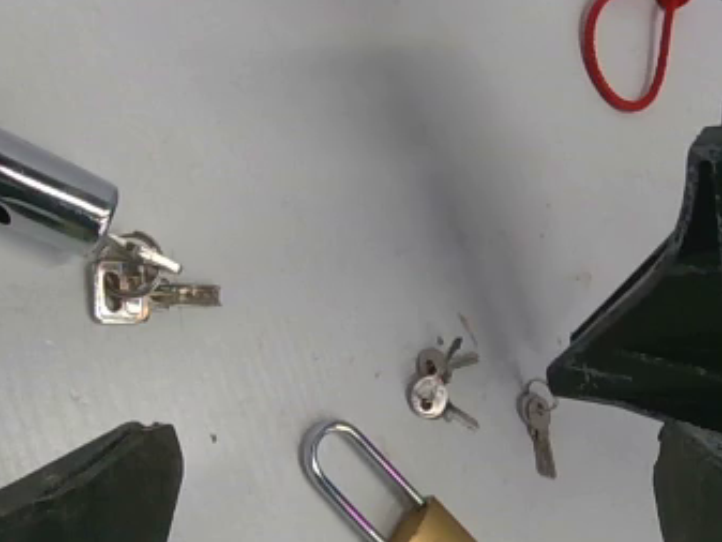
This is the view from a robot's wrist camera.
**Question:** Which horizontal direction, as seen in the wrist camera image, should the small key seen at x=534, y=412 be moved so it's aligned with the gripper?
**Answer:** Left.

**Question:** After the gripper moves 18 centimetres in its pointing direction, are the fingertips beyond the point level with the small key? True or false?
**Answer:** True.

